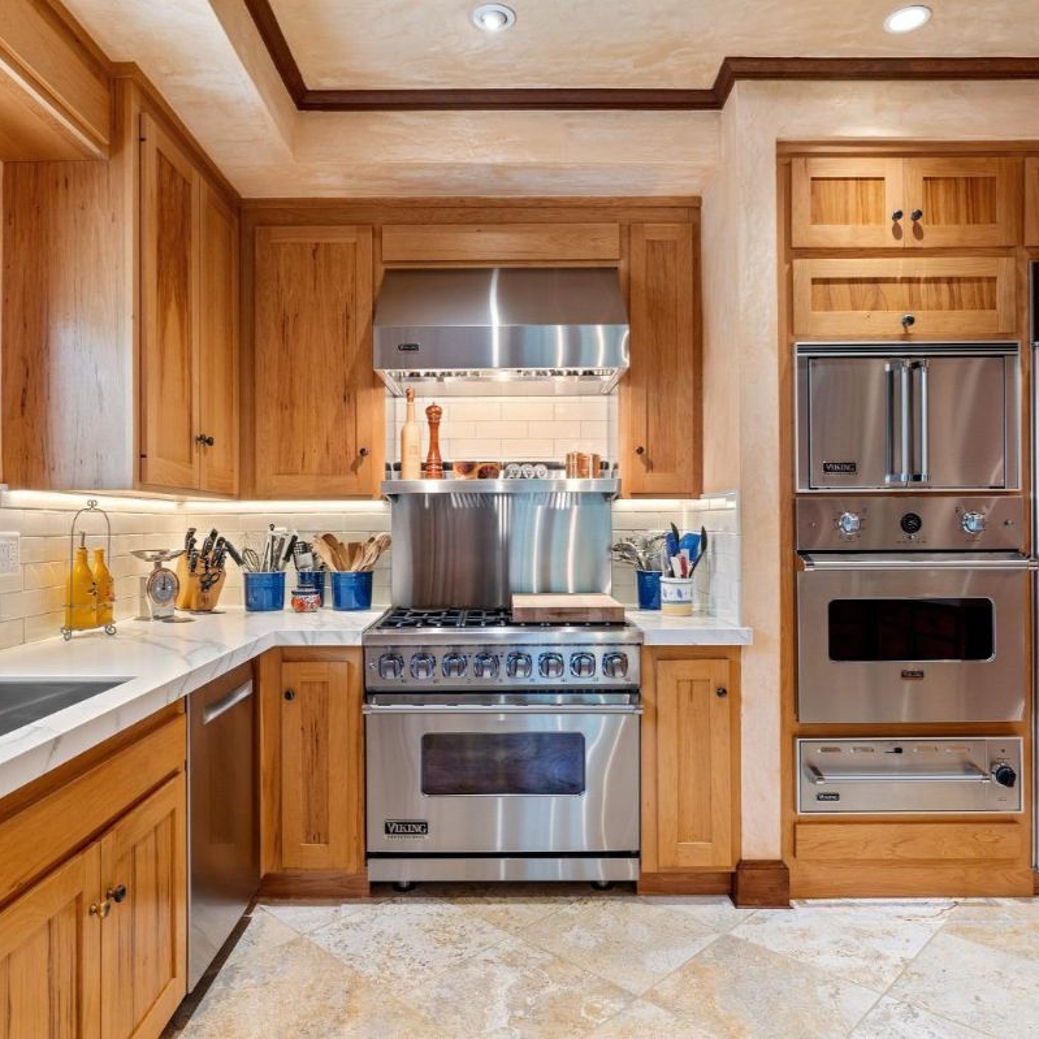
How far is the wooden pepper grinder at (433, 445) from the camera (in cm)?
295.3
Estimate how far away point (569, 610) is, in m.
2.527
